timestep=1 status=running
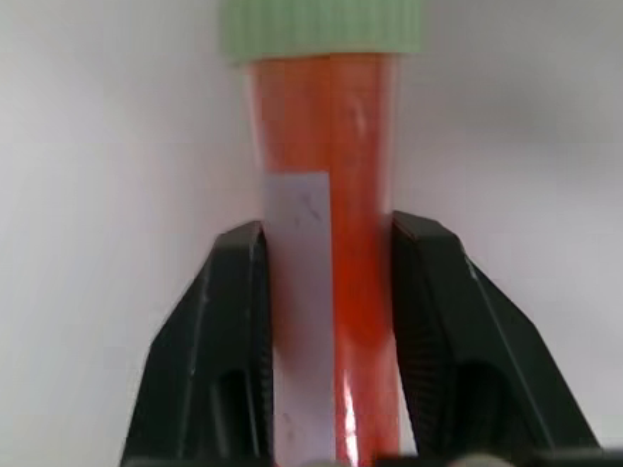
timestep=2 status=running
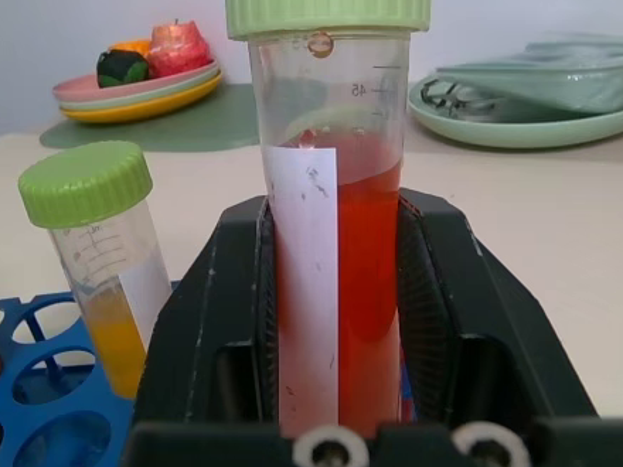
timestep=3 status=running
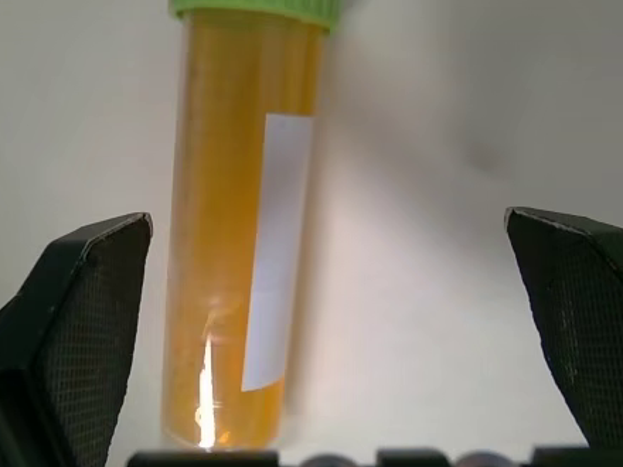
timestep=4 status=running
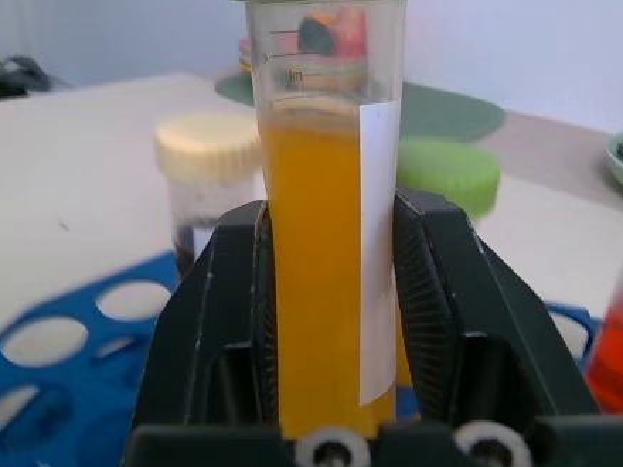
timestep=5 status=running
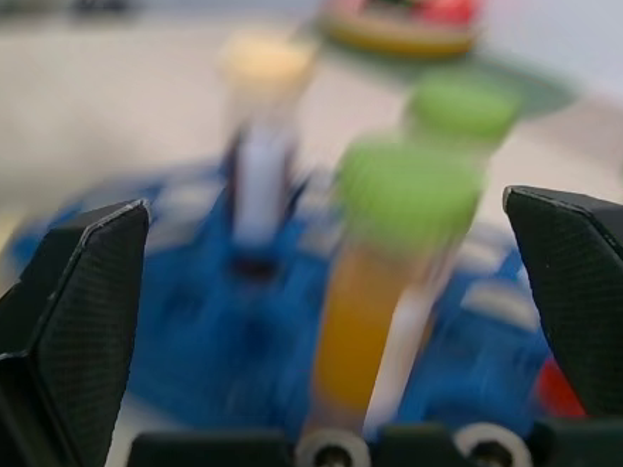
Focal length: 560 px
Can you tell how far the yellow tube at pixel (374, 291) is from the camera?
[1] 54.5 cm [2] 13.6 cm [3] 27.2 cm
2
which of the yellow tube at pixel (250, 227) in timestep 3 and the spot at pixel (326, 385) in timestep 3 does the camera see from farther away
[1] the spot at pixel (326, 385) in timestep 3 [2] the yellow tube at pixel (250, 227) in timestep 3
1
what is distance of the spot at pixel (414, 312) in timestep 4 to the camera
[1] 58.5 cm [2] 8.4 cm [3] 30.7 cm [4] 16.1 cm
2
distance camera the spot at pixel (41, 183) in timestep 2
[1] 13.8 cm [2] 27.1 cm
1
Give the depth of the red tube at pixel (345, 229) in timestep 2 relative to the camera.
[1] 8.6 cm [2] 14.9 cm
1
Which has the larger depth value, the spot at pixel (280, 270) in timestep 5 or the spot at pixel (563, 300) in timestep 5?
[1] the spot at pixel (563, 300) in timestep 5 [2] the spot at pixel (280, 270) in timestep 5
2
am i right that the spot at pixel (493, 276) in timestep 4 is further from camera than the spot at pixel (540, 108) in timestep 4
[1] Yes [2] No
2
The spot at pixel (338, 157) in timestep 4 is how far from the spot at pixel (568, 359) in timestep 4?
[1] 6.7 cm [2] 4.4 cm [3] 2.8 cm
2
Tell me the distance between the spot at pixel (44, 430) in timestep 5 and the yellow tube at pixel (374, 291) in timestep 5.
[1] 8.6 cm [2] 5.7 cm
1
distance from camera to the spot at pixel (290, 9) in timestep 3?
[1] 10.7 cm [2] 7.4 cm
1
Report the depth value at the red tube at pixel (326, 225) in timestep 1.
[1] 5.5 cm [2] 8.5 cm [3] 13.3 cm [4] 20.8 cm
2
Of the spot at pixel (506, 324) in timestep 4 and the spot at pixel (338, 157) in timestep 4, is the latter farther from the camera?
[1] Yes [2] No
1
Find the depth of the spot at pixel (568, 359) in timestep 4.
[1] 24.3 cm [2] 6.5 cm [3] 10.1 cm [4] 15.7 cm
2
